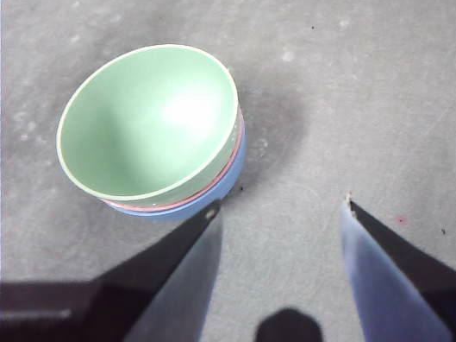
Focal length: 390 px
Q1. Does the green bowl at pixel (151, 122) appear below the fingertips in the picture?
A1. No.

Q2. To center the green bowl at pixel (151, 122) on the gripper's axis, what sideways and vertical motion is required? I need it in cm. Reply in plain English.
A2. Go 12.2 centimetres to the left and 4.8 centimetres down.

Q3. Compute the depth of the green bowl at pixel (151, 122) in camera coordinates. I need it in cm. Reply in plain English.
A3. About 35.9 centimetres from the camera.

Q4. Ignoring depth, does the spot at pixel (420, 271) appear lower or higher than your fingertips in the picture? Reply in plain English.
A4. In the picture, the spot at pixel (420, 271) appears lower than the fingertips.

